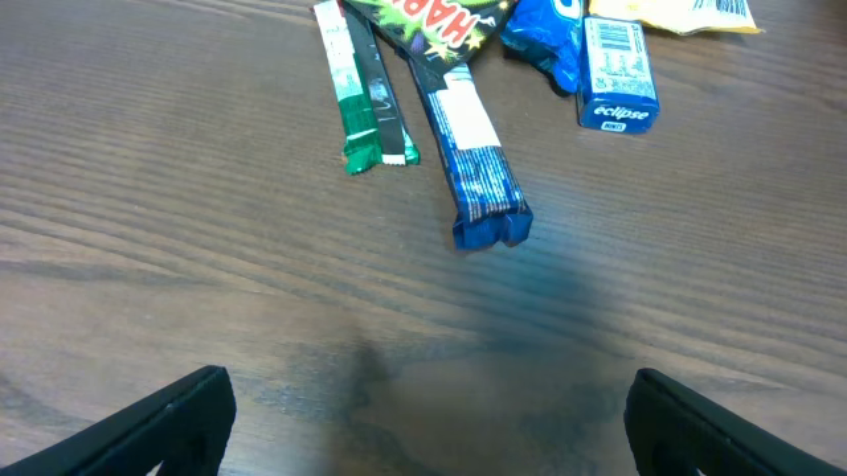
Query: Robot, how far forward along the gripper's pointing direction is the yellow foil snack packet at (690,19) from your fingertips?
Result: About 24.1 cm.
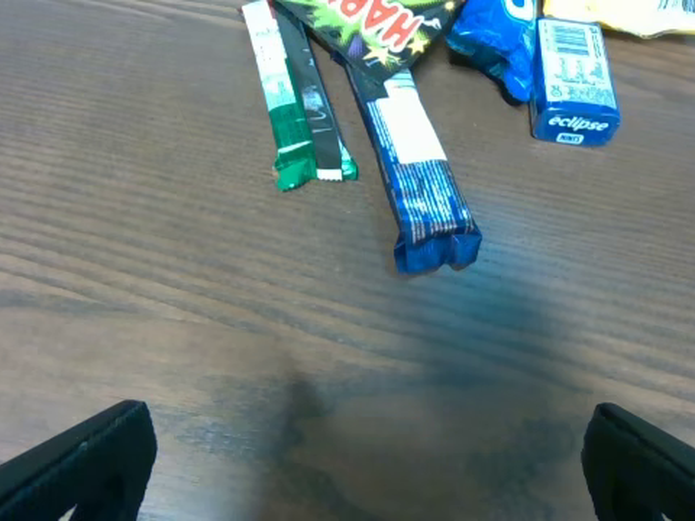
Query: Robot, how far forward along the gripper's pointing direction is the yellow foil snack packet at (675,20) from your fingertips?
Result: About 24.1 cm.
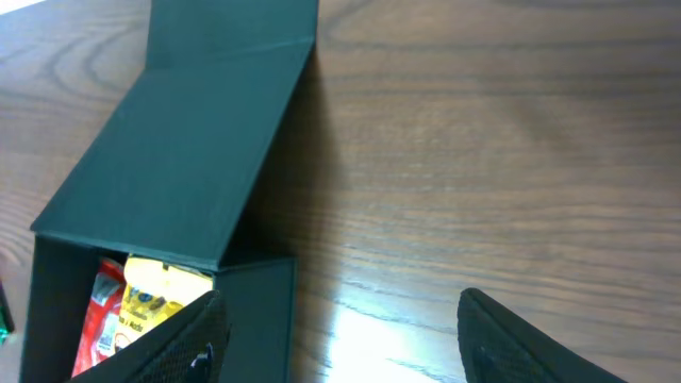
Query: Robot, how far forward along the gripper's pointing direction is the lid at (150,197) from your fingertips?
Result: About 13.9 cm.
